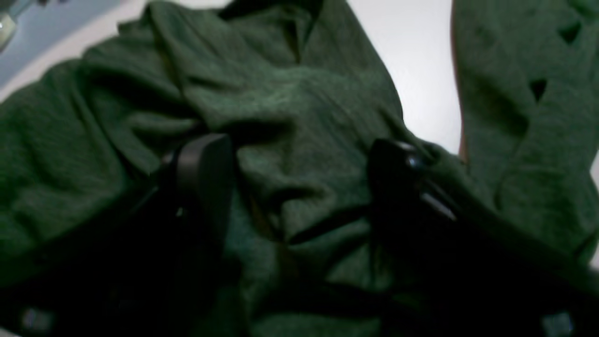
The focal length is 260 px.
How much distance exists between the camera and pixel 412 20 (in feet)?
0.61

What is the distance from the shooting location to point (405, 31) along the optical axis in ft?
0.61

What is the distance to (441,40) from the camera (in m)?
0.18

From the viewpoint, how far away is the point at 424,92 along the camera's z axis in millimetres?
170

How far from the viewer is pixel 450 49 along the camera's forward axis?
0.17 metres

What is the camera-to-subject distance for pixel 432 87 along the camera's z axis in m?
0.17

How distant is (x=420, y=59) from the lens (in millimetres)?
177

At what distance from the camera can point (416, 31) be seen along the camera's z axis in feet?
0.60

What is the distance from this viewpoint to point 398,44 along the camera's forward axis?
18.3cm
